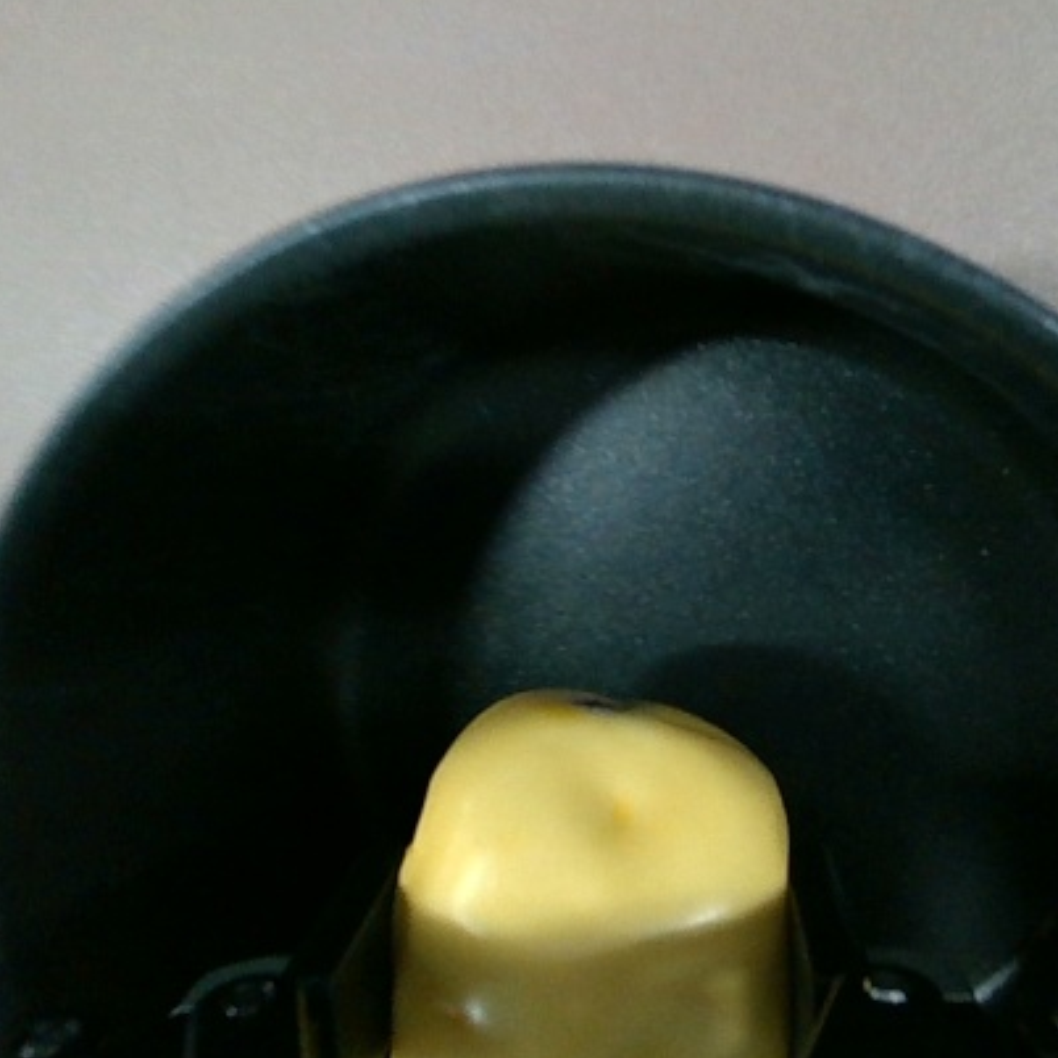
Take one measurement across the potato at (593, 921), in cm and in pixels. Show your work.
Actual span ≈ 5.4 cm
Edges: (396, 921), (788, 921)
Span in pixels = 788 − 396 = 392 px
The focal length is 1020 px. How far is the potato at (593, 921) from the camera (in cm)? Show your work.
Distance from the camera = focal length × actual span ÷ span in pixels = 1020 × 5.4 ÷ 392 = 14.1 cm
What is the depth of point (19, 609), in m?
0.126
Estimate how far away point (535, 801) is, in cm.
14.2
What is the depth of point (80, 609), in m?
0.137
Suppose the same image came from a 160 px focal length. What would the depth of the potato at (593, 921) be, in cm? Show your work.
Distance from the camera = focal length × actual span ÷ span in pixels = 160 × 5.4 ÷ 392 = 2.2 cm
